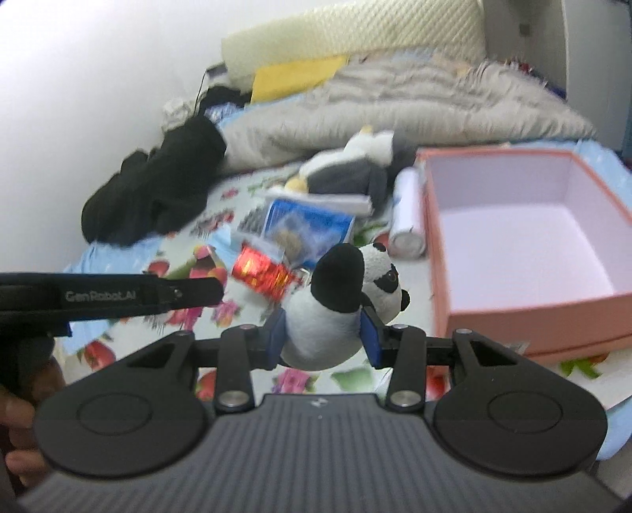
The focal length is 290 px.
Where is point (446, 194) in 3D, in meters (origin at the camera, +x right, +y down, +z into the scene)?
(0.232, -0.092, 0.505)

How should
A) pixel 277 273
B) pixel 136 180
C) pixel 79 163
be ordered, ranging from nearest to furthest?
1. pixel 277 273
2. pixel 136 180
3. pixel 79 163

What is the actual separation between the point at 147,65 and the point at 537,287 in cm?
234.8

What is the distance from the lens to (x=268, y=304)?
1.463 ft

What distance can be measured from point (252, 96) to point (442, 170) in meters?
1.574

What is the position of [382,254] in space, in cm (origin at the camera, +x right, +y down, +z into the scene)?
(3.6, 0.6, 17.0)

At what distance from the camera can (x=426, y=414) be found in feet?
0.173

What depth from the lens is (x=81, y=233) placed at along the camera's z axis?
1.159 metres

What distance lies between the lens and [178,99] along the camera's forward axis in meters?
1.709

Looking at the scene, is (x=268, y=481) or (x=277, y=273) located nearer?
(x=268, y=481)

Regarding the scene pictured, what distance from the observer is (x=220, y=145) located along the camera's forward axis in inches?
31.13

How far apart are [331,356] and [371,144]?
0.502 m

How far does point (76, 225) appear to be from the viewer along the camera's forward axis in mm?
1126

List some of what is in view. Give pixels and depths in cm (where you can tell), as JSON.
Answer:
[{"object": "open pink box", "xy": [526, 244], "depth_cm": 40.1}, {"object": "flowery sheet", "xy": [221, 311]}, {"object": "little panda toy", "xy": [336, 311], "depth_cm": 12.9}]

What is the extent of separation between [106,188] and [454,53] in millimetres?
2045

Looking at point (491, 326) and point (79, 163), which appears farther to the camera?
point (79, 163)

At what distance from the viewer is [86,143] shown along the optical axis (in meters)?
1.153

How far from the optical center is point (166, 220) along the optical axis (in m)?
0.670
